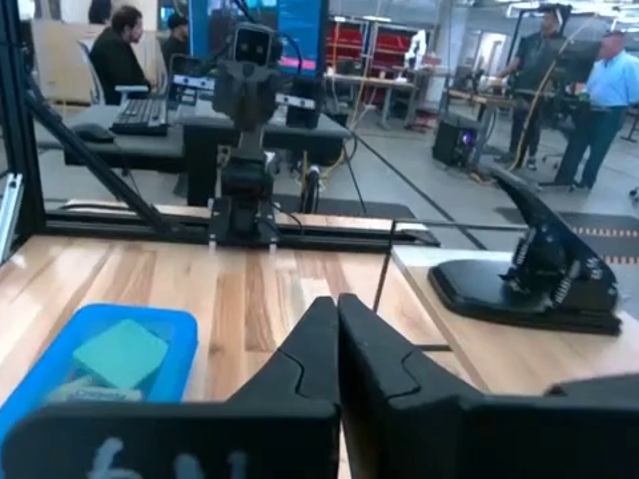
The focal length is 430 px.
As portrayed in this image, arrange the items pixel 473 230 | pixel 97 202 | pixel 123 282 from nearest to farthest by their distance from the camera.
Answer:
pixel 123 282 → pixel 97 202 → pixel 473 230

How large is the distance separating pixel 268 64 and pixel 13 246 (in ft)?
1.676

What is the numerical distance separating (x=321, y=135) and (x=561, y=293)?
88.2cm

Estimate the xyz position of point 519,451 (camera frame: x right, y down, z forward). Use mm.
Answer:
(16, 17, 36)

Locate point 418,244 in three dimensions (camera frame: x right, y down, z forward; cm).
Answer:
(19.3, 0.9, 86.4)

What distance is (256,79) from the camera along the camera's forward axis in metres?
0.499

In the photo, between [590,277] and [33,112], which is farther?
[33,112]

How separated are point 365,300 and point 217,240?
0.922 feet

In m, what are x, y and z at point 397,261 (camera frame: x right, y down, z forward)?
(0.085, 0.024, 0.485)

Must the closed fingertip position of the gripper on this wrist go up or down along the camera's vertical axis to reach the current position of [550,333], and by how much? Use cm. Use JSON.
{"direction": "down", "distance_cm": 6.2}

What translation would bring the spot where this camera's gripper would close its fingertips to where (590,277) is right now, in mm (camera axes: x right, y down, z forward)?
(222, 13, 265)

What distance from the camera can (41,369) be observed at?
14.69 inches

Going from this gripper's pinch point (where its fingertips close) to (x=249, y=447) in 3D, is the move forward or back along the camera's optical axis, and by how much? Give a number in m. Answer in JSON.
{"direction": "back", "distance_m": 0.075}

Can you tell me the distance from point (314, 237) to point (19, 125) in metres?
0.528

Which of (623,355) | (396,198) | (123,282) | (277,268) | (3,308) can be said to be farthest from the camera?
(396,198)

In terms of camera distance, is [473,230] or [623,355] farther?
[473,230]

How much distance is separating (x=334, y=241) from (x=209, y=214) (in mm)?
276

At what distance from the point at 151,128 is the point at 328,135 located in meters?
0.491

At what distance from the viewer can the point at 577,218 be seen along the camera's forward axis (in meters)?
4.081

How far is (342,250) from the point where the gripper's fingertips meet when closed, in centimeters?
72.0

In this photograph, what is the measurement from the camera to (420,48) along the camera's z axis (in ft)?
16.792

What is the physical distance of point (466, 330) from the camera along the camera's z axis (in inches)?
14.57

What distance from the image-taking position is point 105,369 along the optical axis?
41.0 centimetres

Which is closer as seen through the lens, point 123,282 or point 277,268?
point 123,282

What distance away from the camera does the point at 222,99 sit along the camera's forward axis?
50.0cm

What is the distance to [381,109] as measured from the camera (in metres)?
5.634

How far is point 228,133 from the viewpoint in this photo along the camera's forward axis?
107.2cm
